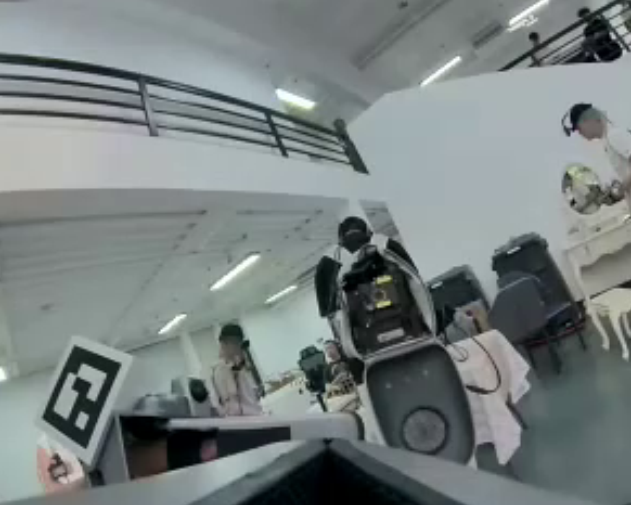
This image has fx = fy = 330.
<question>How far does the point at <523, 139> lie from the point of view of this shot? Use meters. A rough figure will do.</question>
<answer>3.3 meters</answer>
<question>How far does the point at <44, 339> lie from the point of view of this shot? Use meters. A rough figure will do.</question>
<answer>3.6 meters</answer>
<question>How far does the point at <447, 27> lie from the point of view of this shot? Use meters. A rough figure will do.</question>
<answer>5.2 meters</answer>
<question>How far does the point at <588, 363> lie from the point of view of this shot? Use meters. A rough figure will do.</question>
<answer>1.9 meters</answer>
